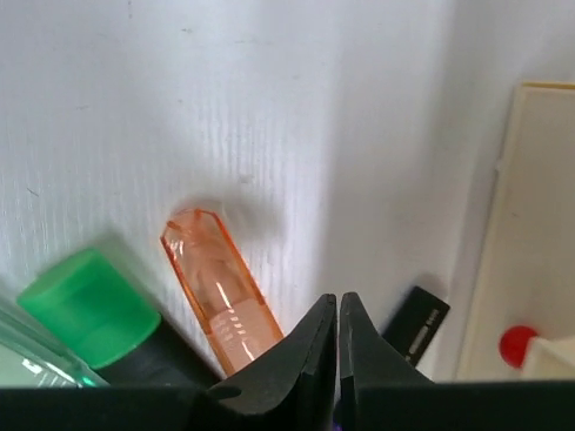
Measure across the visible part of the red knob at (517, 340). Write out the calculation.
Physical size ≈ 1.8 cm
Edges: (506, 362), (525, 325)
Size in pixels = sqrt((525 - 506)^2 + (362 - 325)^2) = 42 px
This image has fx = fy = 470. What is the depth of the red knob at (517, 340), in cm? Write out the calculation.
Distance from the camera = focal length * physical size / size in pixels = 470 * 1.8 / 42 = 20.1 cm
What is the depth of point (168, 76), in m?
0.142
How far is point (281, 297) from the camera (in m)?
0.187
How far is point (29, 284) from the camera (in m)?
0.143
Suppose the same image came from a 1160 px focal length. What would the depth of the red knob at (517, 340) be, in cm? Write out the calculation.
Distance from the camera = focal length * physical size / size in pixels = 1160 * 1.8 / 42 = 49.7 cm
